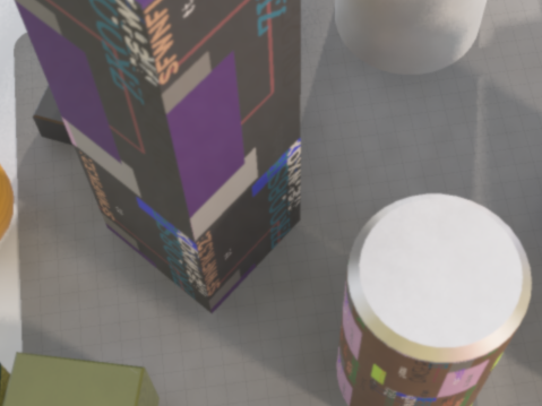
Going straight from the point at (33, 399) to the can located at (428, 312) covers 172mm.
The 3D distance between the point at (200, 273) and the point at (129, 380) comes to 57mm.
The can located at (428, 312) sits 343mm from the camera.
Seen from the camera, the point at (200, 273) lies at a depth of 431mm.
